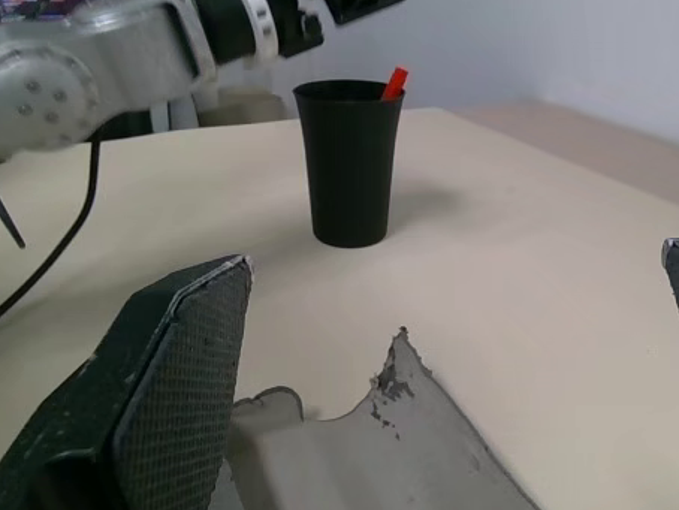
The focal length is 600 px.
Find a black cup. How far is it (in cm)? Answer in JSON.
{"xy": [344, 207], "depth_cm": 44.9}
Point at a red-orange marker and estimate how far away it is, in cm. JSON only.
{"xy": [395, 87], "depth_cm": 44.8}
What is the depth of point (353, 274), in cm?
42.7
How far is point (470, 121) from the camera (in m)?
0.825
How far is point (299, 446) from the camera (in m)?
0.267
